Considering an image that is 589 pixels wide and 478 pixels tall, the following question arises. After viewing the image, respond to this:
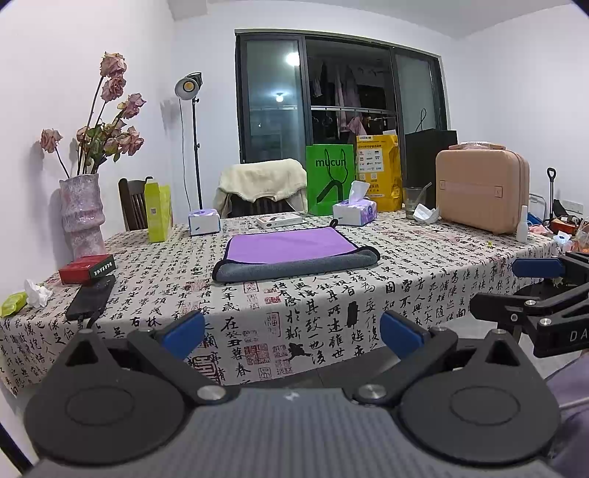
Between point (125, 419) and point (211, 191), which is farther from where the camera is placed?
point (211, 191)

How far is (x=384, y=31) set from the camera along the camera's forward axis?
216.7cm

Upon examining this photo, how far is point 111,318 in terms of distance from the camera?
1.077 ft

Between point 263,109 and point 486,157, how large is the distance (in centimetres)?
215.7

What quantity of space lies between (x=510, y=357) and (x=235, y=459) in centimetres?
8.6

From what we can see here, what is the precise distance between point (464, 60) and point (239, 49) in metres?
2.715

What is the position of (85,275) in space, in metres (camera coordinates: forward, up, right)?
(0.444, -0.063, -0.423)

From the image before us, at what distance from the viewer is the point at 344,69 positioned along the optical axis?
3.209 metres

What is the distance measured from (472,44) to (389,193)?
3.266 metres

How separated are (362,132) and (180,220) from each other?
2.246m

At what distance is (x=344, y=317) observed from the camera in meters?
0.395

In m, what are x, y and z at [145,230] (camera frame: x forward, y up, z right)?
(0.976, 0.058, -0.583)

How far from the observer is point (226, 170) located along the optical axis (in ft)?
5.700

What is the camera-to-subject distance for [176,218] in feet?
6.290

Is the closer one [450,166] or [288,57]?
[450,166]

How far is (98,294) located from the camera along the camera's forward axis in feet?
1.263

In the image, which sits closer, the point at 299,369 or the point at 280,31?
the point at 299,369

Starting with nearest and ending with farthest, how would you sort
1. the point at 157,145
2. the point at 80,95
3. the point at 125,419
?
the point at 125,419
the point at 80,95
the point at 157,145

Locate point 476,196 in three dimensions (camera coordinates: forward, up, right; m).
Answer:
(0.649, 0.139, 0.522)

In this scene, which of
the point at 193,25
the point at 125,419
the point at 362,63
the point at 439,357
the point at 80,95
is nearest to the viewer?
the point at 125,419

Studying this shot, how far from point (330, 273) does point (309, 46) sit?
9.289ft

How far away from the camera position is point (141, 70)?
1210mm

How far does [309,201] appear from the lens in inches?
41.93
